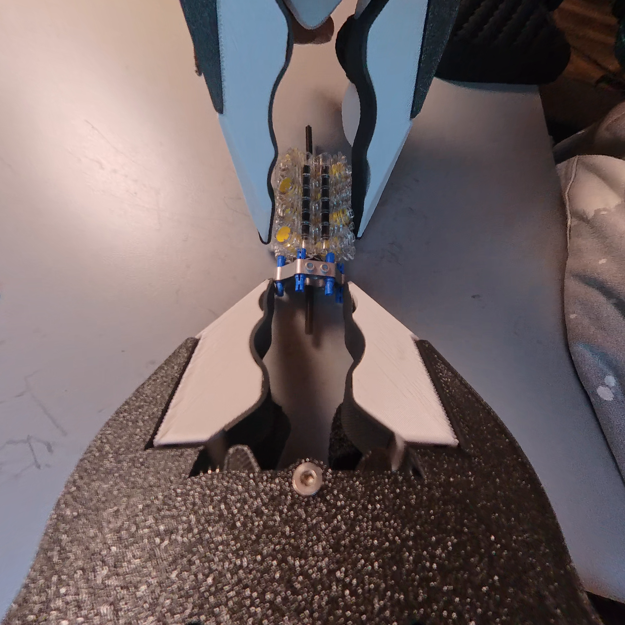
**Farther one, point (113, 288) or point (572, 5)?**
point (572, 5)

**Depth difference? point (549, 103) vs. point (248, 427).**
approximately 10 inches

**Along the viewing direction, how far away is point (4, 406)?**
approximately 5 inches

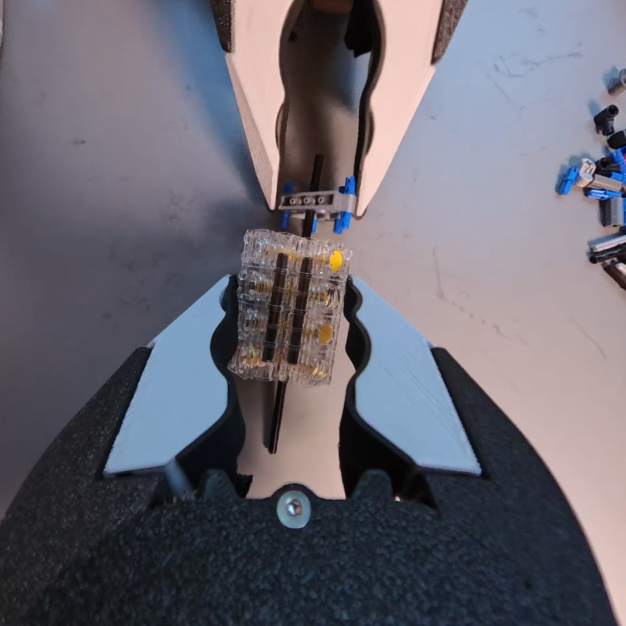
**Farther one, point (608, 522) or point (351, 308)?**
point (608, 522)

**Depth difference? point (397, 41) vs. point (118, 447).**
approximately 2 inches

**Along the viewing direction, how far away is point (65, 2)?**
approximately 7 inches

